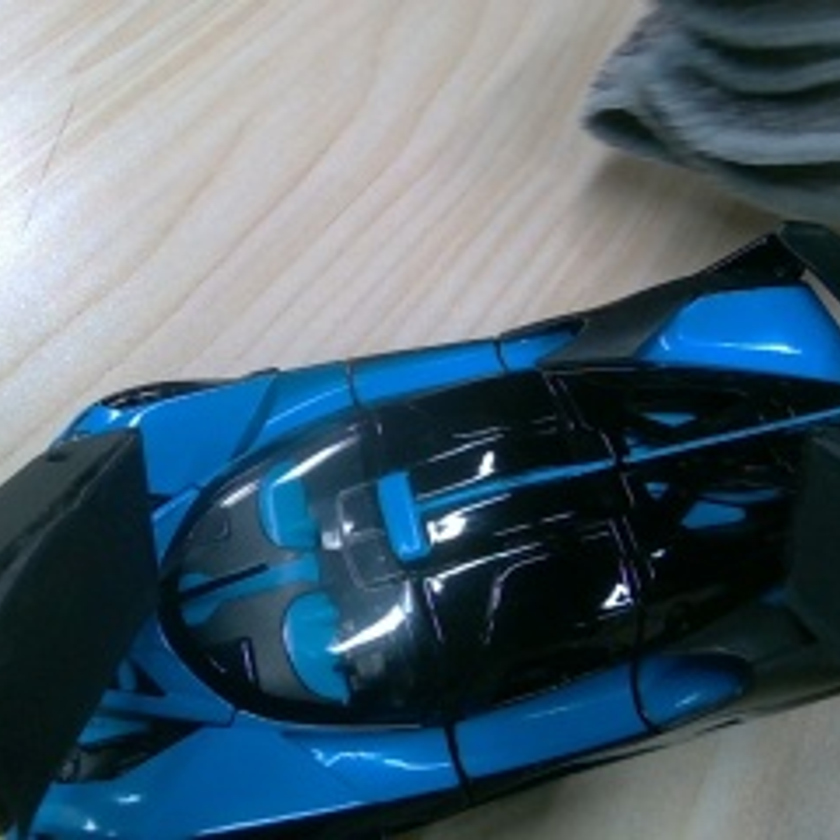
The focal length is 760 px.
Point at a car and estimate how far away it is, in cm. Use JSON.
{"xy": [470, 526], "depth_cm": 9.4}
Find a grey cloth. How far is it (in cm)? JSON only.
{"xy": [764, 78], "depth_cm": 13.8}
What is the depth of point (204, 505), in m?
0.100
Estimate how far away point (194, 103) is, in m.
0.184
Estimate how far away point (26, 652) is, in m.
0.066
